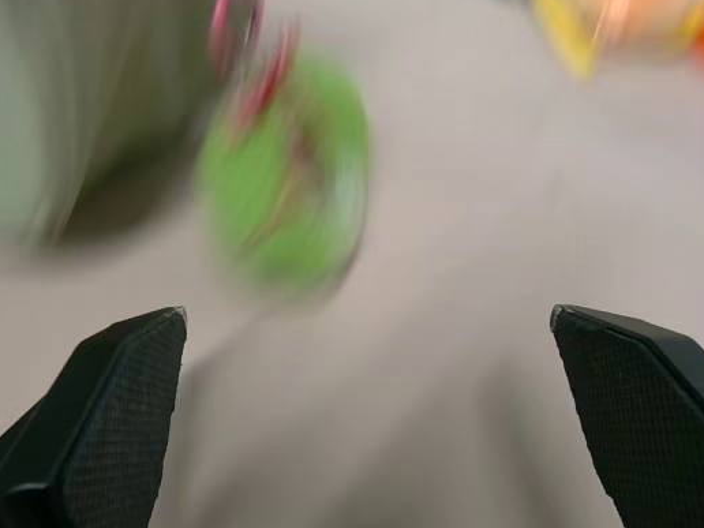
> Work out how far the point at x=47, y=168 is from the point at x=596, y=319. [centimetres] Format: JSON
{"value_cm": 12.9}
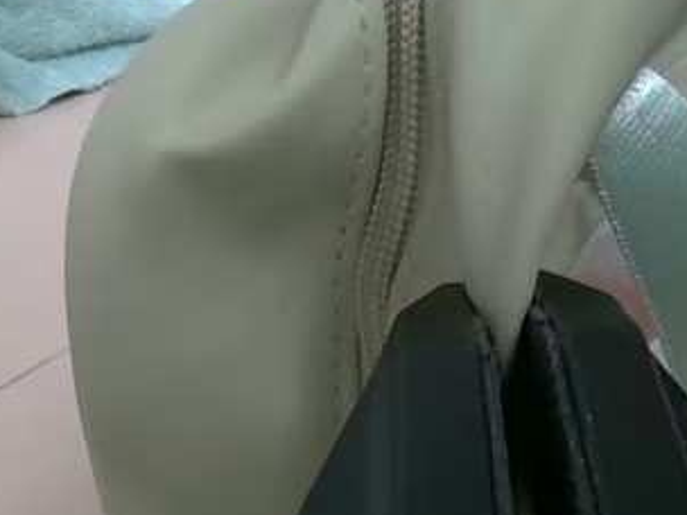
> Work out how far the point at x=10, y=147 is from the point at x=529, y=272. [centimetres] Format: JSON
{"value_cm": 38.0}
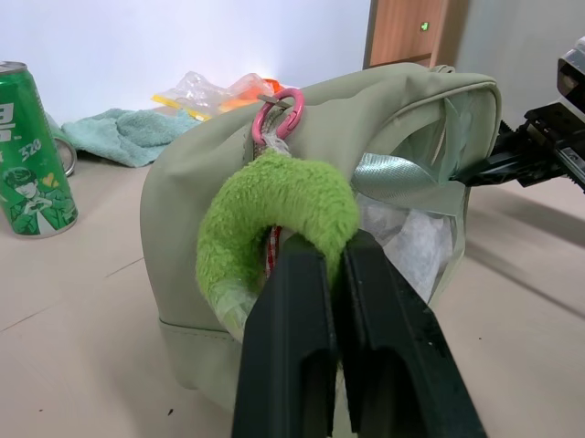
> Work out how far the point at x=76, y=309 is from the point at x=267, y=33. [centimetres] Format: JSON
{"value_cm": 75.0}
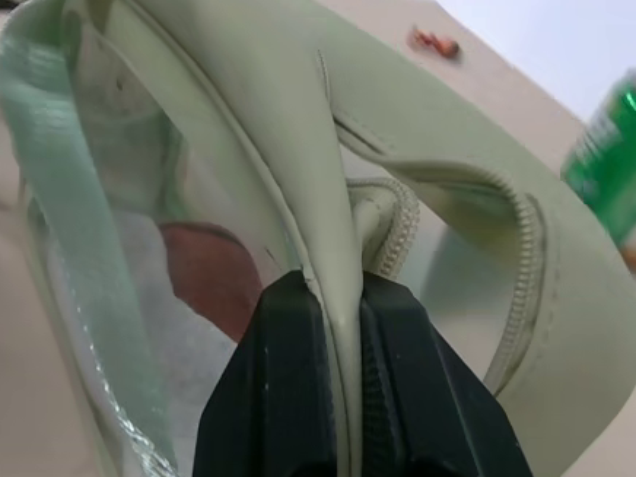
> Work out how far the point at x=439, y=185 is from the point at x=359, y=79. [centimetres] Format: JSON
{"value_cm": 2.9}
